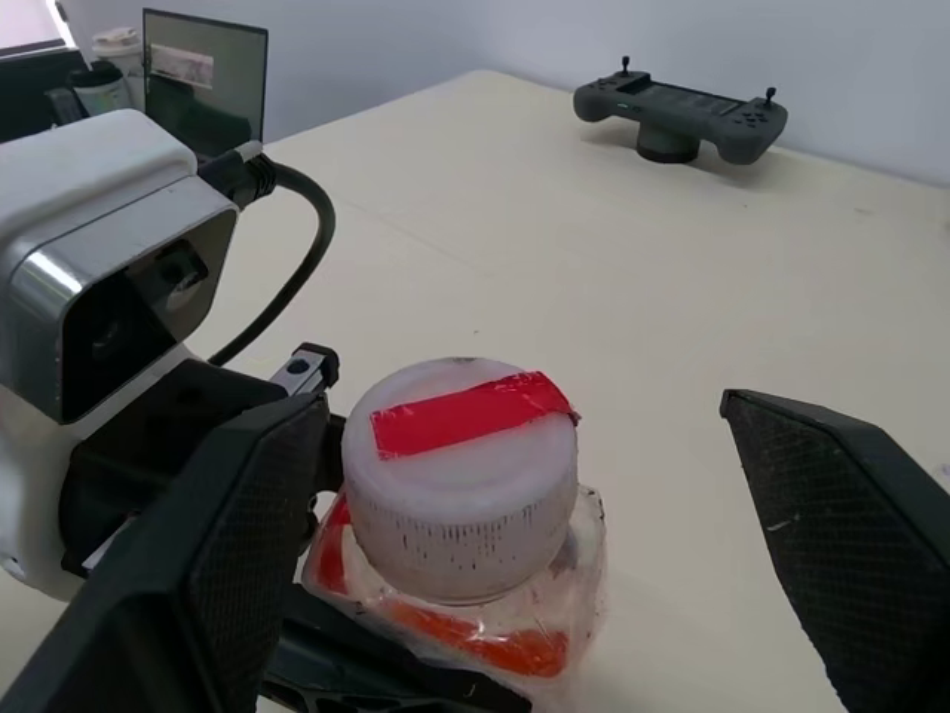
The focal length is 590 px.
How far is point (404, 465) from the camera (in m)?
0.100
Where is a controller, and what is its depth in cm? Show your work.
Position in the image: (677, 118)
Edges: (575, 95), (776, 137)
Size in the image = √((776 − 575)² + (137 − 95)²) = 205 px
True size ≈ 20.9 cm
Distance = focal length × true size / size in the image = 590 × 20.9 / 205 = 60.2 cm
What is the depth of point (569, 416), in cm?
11.1
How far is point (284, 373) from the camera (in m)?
0.171
